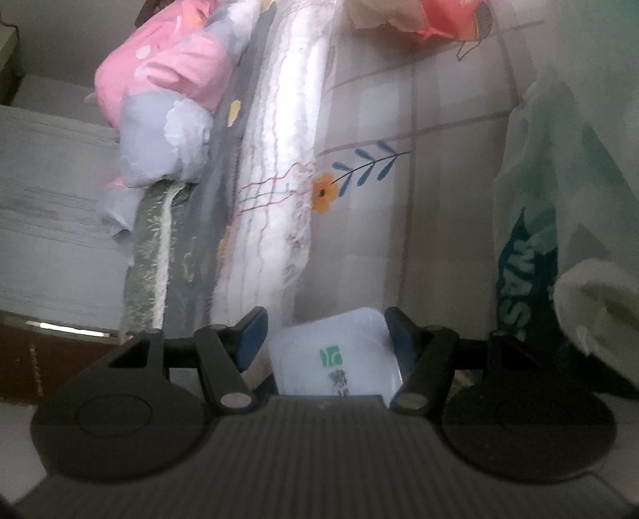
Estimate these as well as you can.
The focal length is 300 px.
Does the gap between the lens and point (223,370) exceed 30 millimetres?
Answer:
Yes
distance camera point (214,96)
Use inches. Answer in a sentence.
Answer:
The z-distance from the camera to point (214,96) is 18.3 inches.
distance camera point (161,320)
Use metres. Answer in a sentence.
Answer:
Point (161,320) lies at roughly 0.475 metres from the camera.
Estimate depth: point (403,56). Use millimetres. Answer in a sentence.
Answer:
The z-distance from the camera to point (403,56) is 211 millimetres.
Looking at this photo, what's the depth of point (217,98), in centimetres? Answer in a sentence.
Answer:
Relative to the camera, point (217,98) sits at a depth of 47.2 centimetres.
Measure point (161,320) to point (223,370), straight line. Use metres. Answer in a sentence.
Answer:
The distance separating point (161,320) and point (223,370) is roughly 0.503 metres.
